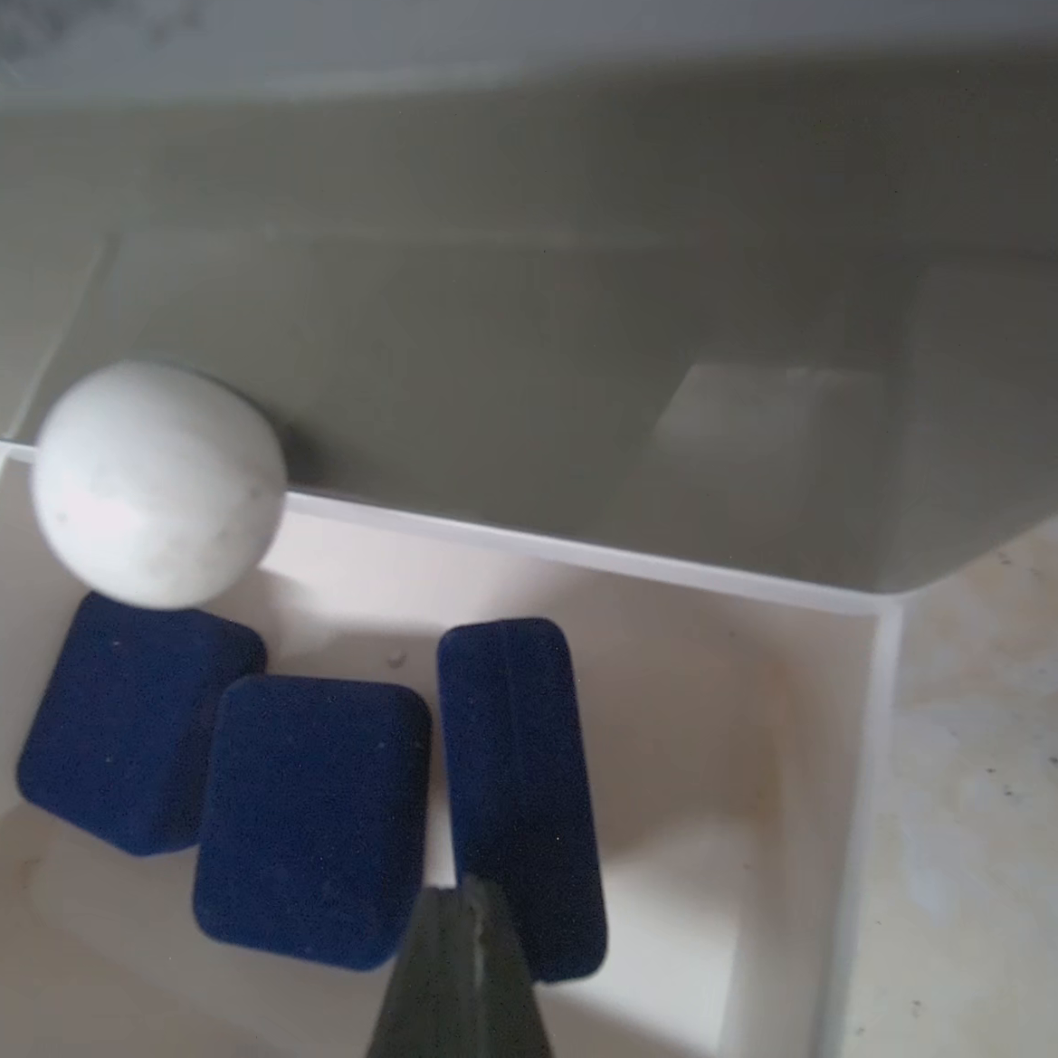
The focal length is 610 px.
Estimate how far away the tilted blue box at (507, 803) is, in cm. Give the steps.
Physical size ≈ 2.6 cm
Edge pixels: (450, 810), (591, 794)
Apparent size = sqrt((591 - 450)^2 + (810 - 794)^2) = 142 px
Depth = focal length * physical size / apparent size = 610 * 2.6 / 142 = 11.2 cm
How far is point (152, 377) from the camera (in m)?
0.068
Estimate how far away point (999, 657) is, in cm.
20.0
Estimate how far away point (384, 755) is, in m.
0.140
